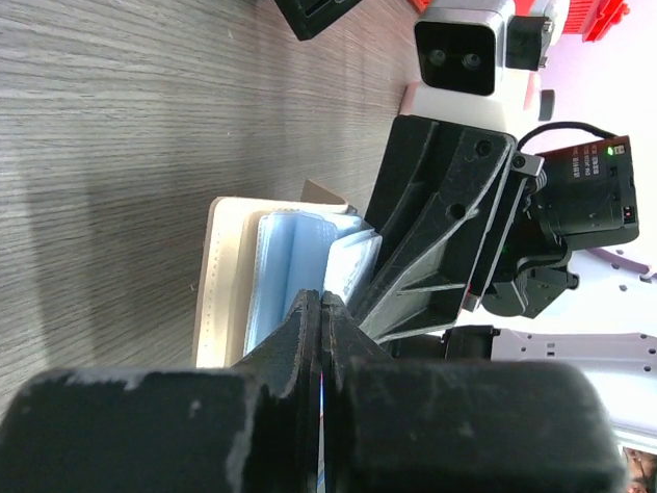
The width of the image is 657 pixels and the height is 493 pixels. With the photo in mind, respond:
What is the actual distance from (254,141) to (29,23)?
12.8 cm

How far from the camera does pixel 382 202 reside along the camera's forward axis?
20.4 cm

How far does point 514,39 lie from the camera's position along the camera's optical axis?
0.19m

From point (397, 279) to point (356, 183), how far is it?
24.6 centimetres

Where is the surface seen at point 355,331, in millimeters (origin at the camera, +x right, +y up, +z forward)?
(6, -21, 100)

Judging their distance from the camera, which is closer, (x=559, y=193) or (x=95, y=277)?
(x=95, y=277)

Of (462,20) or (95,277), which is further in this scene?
(462,20)

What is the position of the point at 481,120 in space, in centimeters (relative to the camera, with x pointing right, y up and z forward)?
(7.8, 6.5, 20.8)

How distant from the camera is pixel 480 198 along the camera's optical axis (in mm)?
185

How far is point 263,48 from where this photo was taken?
9.72 inches

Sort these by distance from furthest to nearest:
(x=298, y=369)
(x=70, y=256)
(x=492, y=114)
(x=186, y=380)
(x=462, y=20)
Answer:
(x=492, y=114) > (x=462, y=20) > (x=70, y=256) > (x=298, y=369) > (x=186, y=380)

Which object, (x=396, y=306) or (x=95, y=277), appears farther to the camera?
(x=396, y=306)

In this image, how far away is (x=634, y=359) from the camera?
0.41 metres

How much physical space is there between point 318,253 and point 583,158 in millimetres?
190

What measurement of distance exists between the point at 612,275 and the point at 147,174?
33.9 cm

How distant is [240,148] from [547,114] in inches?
15.85

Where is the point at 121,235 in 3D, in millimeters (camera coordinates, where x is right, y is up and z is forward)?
(-85, 4, 166)

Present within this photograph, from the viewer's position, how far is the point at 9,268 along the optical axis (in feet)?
0.43

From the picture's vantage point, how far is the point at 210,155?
0.21m

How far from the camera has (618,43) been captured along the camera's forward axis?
623mm

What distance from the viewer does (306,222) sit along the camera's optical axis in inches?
5.98

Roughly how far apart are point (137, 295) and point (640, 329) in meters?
0.37

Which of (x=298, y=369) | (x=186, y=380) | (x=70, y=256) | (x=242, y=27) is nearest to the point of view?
(x=186, y=380)
